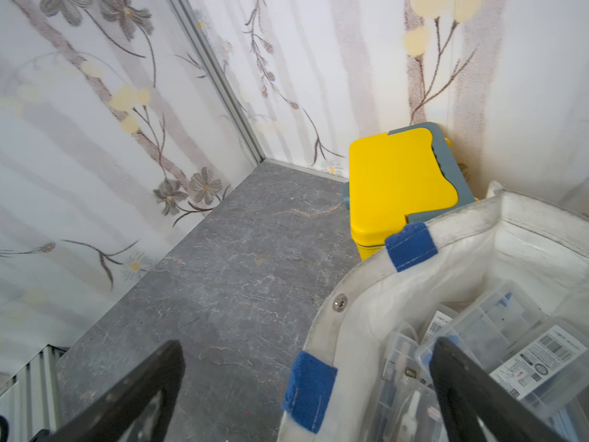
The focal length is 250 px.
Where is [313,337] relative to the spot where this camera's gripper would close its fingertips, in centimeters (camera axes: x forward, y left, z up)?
(9.5, -1.2, -3.5)

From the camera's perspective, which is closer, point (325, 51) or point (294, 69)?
point (325, 51)

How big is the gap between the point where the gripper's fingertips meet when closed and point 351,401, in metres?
0.143

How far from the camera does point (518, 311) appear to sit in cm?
23.7

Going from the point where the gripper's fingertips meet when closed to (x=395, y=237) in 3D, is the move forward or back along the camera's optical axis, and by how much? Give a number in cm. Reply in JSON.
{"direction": "forward", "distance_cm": 11.2}

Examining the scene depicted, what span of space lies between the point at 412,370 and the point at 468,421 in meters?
0.195

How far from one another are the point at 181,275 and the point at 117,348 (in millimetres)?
185

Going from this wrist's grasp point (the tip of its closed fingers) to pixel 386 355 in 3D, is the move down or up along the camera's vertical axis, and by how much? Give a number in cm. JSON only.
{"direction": "down", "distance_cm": 8.2}

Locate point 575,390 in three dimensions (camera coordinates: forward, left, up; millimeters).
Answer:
(199, -230, -129)

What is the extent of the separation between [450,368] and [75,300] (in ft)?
2.848

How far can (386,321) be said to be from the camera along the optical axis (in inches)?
10.01

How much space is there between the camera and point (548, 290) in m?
0.216

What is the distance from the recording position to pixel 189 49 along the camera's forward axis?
0.661 meters

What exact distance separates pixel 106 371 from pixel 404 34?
2.642 feet

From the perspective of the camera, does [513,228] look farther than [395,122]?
No

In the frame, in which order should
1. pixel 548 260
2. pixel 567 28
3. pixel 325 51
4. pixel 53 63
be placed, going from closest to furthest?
pixel 548 260 < pixel 567 28 < pixel 325 51 < pixel 53 63

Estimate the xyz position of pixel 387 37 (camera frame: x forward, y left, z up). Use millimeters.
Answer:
(384, -148, 272)

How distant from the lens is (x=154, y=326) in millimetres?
567

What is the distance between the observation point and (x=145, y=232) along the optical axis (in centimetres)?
73.3

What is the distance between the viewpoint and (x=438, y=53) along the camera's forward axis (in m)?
0.354

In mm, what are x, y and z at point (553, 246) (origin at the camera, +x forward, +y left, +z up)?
(185, -199, -19)

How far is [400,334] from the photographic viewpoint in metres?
0.260

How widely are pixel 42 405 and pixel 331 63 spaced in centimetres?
86.7

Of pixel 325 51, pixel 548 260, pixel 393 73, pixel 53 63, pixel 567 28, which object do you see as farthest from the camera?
pixel 53 63

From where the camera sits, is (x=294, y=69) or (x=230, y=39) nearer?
(x=294, y=69)

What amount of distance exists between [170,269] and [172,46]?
21.18 inches

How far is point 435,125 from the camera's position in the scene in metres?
0.404
